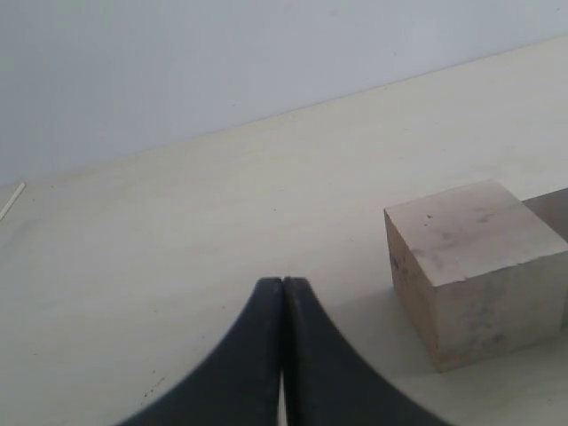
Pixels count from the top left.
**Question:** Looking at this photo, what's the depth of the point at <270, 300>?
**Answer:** Around 10.0 cm

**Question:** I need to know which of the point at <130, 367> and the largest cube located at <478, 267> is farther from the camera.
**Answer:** The point at <130, 367>

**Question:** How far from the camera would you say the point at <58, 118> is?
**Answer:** Around 64.8 cm

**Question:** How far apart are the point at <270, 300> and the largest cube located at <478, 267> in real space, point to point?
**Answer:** Around 17.3 cm

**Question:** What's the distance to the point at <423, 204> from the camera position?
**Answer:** Around 29.1 cm

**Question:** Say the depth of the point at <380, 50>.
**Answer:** Around 63.4 cm

